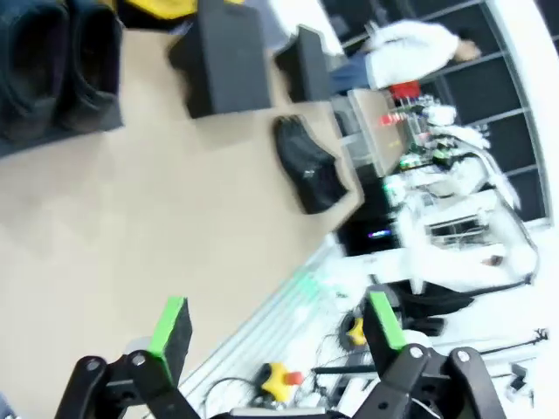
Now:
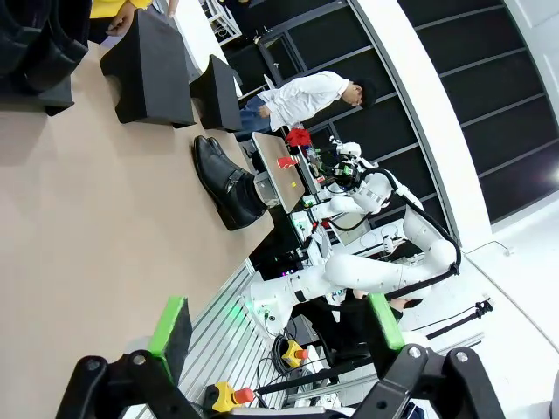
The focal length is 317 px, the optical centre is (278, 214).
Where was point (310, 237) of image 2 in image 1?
[402, 202]
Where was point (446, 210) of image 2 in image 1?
[544, 186]
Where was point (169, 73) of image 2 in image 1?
[242, 59]
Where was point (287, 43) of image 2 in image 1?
out of view
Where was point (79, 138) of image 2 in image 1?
[142, 145]
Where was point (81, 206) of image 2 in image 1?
[144, 218]
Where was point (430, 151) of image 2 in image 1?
[532, 118]
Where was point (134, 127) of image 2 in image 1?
[204, 121]
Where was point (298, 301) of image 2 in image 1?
[371, 283]
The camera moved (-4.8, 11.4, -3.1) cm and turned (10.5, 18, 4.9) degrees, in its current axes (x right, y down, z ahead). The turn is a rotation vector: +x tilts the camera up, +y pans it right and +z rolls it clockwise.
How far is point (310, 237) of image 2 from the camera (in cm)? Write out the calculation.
In image 1: (402, 202)
Lens distortion: too large to triangulate
Depth by eye ≈ 232.1 cm
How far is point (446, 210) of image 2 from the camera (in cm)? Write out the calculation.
In image 1: (544, 186)
Lens distortion: too large to triangulate
Depth by eye ≈ 387.4 cm
